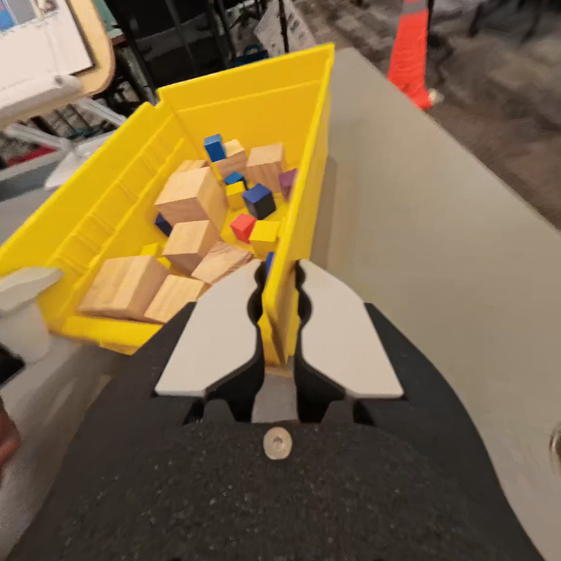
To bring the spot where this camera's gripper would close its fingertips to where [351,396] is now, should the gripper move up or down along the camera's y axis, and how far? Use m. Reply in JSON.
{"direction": "down", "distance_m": 0.041}

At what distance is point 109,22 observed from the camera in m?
1.755

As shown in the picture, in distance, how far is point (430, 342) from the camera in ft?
0.527

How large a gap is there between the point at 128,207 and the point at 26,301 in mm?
128

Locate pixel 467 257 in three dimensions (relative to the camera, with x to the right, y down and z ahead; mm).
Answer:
(148, -18, 186)

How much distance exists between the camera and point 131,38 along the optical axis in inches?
47.76

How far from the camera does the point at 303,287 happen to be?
102 millimetres

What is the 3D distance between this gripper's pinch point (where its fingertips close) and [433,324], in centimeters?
11.8

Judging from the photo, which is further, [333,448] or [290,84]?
[290,84]

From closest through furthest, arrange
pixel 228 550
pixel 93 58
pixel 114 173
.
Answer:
pixel 228 550, pixel 114 173, pixel 93 58

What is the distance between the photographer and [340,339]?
0.256ft

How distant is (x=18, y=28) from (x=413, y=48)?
1735 millimetres

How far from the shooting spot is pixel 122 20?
1.159 metres

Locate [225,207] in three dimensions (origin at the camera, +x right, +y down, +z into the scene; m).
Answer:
(-0.066, -0.088, 0.281)

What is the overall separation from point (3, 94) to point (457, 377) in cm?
63.0

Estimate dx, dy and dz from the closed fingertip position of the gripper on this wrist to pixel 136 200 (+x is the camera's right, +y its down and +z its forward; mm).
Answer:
(-155, -77, 111)

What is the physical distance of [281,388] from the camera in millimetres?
169

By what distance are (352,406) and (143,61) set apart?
6.172ft

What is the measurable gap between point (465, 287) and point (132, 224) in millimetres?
310

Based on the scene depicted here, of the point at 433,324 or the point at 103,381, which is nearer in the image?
the point at 433,324

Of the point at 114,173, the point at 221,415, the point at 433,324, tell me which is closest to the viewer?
the point at 221,415

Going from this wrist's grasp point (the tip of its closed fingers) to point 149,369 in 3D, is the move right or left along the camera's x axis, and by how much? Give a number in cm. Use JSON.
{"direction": "left", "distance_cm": 3.7}

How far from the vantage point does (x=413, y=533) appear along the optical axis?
3.9cm

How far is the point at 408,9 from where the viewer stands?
1.211 metres

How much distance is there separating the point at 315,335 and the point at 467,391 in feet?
0.418

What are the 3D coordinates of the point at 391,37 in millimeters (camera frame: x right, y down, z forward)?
(1041, -2272, 2198)
